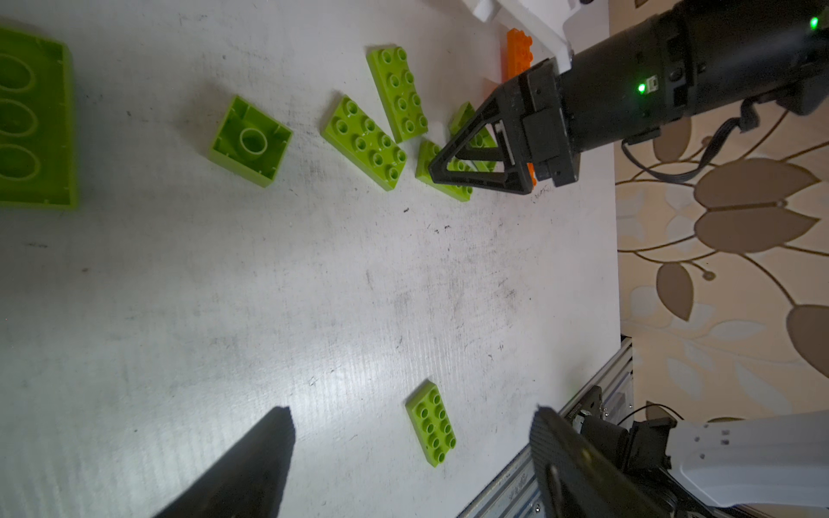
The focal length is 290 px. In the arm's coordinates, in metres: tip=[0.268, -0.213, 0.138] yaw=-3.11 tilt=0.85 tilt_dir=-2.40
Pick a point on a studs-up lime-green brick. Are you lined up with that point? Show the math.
Studs-up lime-green brick: at (393, 76)
Where the gripper would land if lowered straight down: (289, 349)
Gap right in the picture ≈ 0.066 m
Gap up in the picture ≈ 0.187 m
Picture right, in the arm's axes = (cos(yaw), sin(yaw)) = (cos(-3.11), sin(-3.11)) = (-1.000, -0.032)
Picture up, in the arm's axes = (-sin(yaw), cos(yaw)) = (0.032, -1.000)
Move = gap right * picture right + gap up * picture up = 0.066 * (-1.000, -0.032) + 0.187 * (0.032, -1.000) = (-0.060, -0.189) m
Goal = tip + move = (0.268, -0.213) + (-0.060, -0.189) = (0.208, -0.402) m
Distance to move = sqrt((-0.060)^2 + (-0.189)^2) = 0.198 m
Lined up (within 0.02 m)? 0.198 >= 0.02, so no
